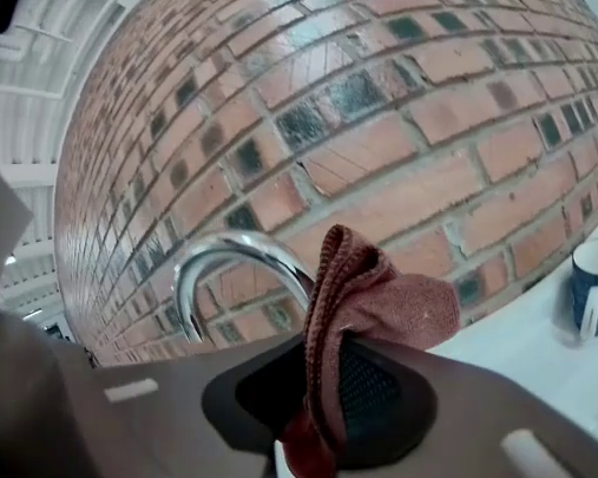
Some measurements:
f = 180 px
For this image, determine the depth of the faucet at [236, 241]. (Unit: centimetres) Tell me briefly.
About 12.3 centimeters.
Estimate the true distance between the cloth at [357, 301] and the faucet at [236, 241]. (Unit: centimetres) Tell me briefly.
About 8.8 centimeters apart.
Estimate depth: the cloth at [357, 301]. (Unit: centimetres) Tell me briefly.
Approximately 9.1 centimeters.
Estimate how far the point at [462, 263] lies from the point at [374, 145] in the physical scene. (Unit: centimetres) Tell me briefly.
roughly 15.9 centimeters
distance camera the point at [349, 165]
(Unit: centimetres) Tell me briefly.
The camera is 16.9 centimeters from the point at [349, 165].
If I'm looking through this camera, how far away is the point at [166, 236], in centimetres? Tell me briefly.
Its depth is about 27.0 centimeters.
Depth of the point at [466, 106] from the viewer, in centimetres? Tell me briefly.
Its depth is about 11.5 centimeters.
